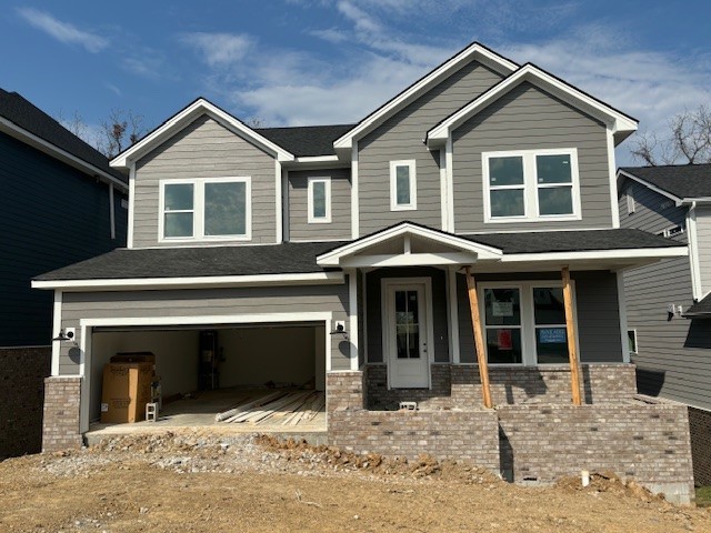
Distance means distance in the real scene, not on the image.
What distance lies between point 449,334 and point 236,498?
564 cm

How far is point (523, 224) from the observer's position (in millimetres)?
10516

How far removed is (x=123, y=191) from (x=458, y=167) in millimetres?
10713

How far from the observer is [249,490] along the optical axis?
6.70m

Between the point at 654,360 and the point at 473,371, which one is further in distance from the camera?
the point at 654,360

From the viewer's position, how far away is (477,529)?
18.5 ft

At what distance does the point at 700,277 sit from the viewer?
12352 millimetres

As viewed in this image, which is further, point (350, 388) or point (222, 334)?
point (222, 334)

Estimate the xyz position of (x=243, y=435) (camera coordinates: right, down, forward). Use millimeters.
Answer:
(-1938, 2940, 8820)

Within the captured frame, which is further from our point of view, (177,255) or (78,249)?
(78,249)

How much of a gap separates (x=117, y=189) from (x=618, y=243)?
45.0 ft

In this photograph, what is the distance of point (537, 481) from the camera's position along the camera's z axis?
8.37m

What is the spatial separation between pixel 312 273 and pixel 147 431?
4.14 meters

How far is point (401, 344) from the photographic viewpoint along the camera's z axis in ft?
35.9

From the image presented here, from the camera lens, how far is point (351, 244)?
8648 mm

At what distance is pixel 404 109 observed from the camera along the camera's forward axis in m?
11.5

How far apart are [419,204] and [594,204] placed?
141 inches

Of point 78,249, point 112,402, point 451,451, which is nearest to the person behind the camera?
point 451,451

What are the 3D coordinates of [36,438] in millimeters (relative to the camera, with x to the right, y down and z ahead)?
(-6938, 3728, 11039)

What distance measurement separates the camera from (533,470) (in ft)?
27.7

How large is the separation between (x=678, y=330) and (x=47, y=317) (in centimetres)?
1584

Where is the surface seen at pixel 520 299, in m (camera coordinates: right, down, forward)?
(3.45, 0.69, 10.63)

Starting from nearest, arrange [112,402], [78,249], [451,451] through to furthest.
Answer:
[451,451]
[112,402]
[78,249]
